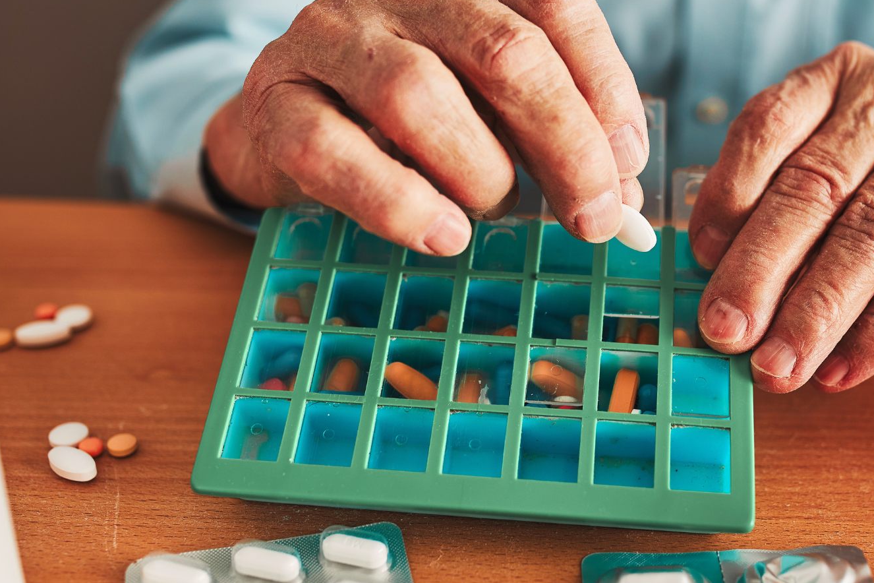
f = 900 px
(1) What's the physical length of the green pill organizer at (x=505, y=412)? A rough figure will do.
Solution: approx. 18 centimeters
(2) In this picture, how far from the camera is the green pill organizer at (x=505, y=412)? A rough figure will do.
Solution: approx. 30 centimeters
